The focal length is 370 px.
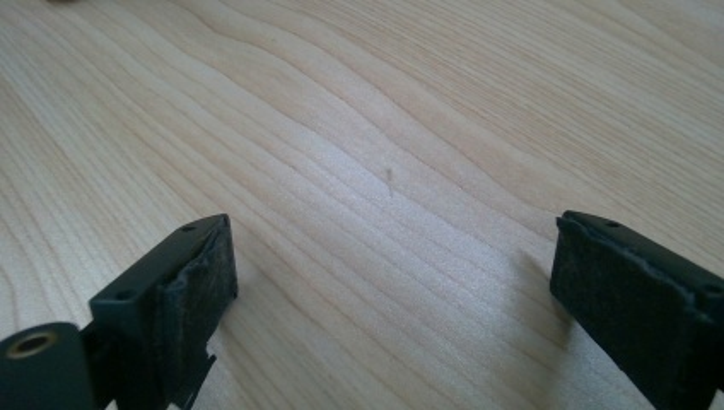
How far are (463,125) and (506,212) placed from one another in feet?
0.12

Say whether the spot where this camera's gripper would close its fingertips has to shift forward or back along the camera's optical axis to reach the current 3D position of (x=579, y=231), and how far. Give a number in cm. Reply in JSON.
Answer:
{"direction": "back", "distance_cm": 3.1}

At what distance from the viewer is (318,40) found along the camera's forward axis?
0.493 ft

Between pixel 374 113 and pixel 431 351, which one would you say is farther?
pixel 374 113

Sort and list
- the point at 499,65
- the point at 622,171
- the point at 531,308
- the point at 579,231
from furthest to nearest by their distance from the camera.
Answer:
the point at 499,65 → the point at 622,171 → the point at 531,308 → the point at 579,231

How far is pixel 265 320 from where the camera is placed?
99 mm

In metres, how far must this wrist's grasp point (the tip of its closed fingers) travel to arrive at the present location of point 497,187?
0.04

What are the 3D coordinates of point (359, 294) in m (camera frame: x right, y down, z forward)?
(0.000, 0.025, 0.103)

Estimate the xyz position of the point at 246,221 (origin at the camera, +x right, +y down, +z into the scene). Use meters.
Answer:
(-0.034, 0.005, 0.112)

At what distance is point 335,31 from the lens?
153mm

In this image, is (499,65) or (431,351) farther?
(499,65)

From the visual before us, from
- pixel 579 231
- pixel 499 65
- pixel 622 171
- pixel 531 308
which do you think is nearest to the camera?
pixel 579 231

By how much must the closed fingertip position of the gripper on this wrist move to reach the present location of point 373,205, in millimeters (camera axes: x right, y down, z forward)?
(-5, -8, 4)

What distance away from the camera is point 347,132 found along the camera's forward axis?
0.13 metres

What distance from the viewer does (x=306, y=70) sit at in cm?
14.2

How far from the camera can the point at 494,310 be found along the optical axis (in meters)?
0.10

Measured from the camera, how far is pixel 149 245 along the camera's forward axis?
10.7 cm

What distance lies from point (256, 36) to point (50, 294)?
114 mm

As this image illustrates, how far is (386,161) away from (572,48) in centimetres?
9.7

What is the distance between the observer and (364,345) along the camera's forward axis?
97 mm

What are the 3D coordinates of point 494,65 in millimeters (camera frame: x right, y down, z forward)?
(53, -56, 146)

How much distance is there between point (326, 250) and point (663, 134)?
127 mm

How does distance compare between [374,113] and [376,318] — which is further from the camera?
[374,113]

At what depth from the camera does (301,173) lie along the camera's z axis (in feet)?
0.40

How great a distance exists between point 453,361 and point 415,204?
0.05m

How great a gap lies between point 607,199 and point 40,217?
0.577 ft

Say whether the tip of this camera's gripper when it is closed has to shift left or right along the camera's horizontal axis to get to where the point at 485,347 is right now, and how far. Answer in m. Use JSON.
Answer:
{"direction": "right", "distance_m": 0.024}
